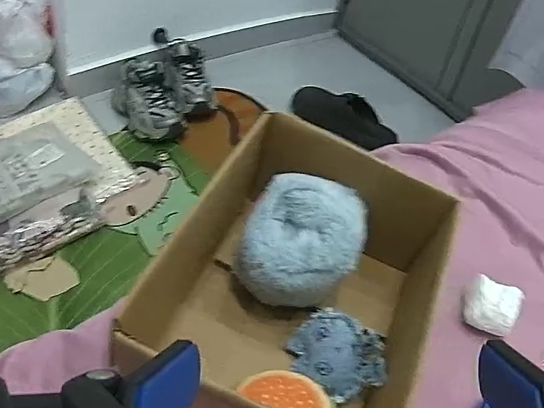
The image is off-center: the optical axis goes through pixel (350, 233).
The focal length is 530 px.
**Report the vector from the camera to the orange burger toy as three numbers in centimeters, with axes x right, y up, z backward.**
(-3.1, -9.9, -29.2)

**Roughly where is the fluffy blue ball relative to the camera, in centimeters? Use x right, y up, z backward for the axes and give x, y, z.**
(-2.3, -1.0, -32.4)

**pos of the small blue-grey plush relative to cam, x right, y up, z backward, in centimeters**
(0.0, -8.1, -32.5)

